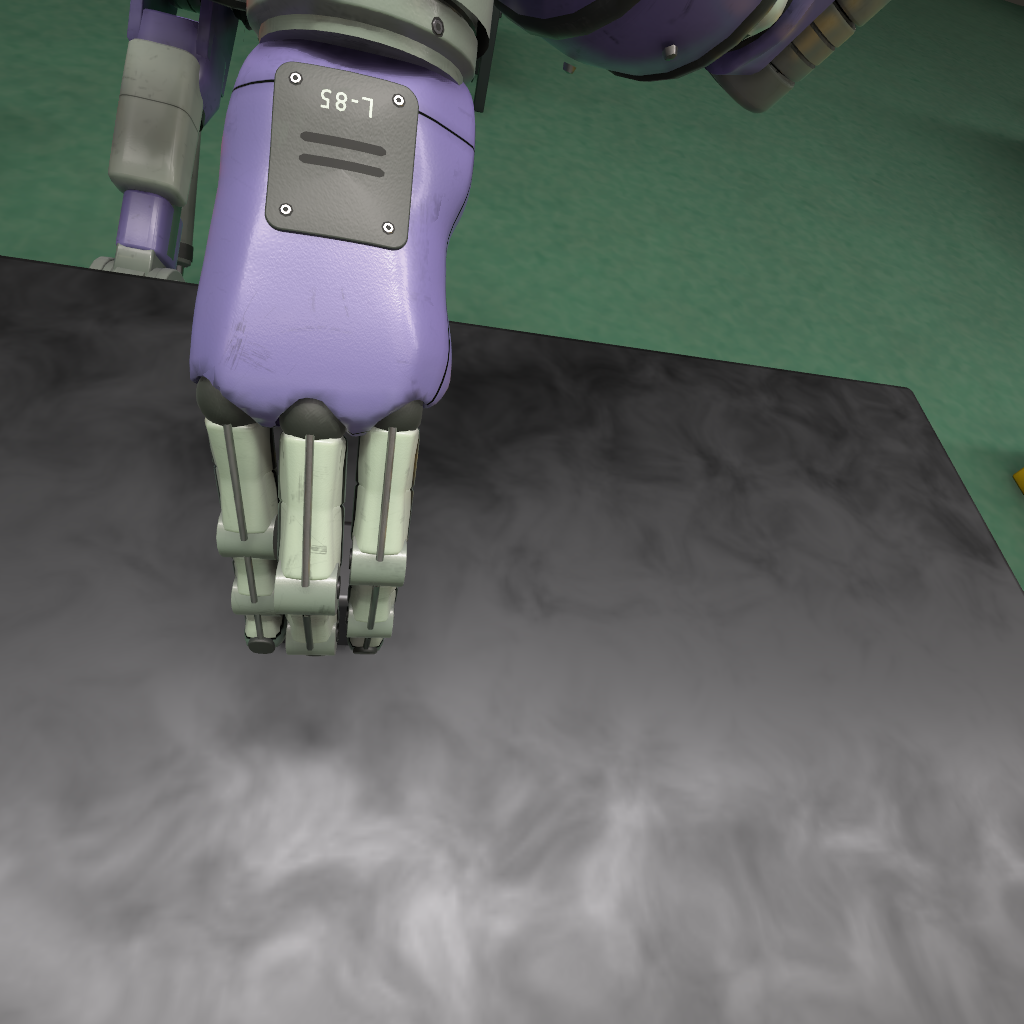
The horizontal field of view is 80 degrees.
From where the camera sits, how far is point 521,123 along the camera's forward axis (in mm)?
2083

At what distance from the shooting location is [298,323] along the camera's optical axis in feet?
0.49

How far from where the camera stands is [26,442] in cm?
37.7

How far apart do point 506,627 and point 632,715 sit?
0.300ft

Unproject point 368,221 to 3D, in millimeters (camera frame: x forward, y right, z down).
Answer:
(152, -35, -72)

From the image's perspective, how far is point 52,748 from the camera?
29.4cm

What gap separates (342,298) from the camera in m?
0.15

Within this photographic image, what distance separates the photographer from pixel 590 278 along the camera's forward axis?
167.6cm

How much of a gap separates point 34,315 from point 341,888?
1.408ft

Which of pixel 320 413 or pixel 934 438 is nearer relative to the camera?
pixel 320 413

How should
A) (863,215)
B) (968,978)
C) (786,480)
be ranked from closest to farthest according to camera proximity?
(968,978), (786,480), (863,215)

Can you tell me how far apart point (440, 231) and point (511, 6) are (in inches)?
4.86

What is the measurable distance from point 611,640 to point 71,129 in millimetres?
1938

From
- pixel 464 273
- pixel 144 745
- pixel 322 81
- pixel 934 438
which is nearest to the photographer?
pixel 322 81

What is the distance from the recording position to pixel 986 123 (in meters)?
3.23

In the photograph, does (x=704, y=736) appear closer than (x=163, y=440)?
Yes

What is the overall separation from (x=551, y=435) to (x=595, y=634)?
0.536 ft

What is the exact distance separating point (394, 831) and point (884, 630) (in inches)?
14.26

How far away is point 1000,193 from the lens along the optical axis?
271.0cm

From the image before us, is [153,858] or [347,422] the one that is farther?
[153,858]

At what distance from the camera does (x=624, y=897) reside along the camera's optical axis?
312mm

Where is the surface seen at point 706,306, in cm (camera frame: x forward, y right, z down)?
(172.5, 54.6, -57.7)

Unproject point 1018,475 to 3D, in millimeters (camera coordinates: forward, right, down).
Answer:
(1582, 1305, -94)
